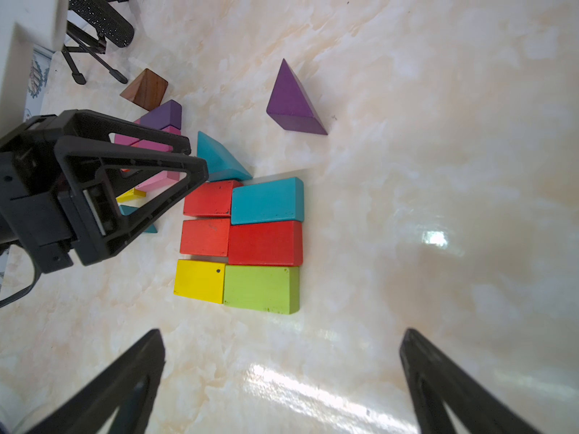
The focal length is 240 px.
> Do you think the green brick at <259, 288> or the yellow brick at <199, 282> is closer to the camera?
the green brick
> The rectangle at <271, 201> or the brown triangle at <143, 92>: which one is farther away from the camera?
the brown triangle
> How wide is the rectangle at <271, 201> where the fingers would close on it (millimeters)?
29 millimeters
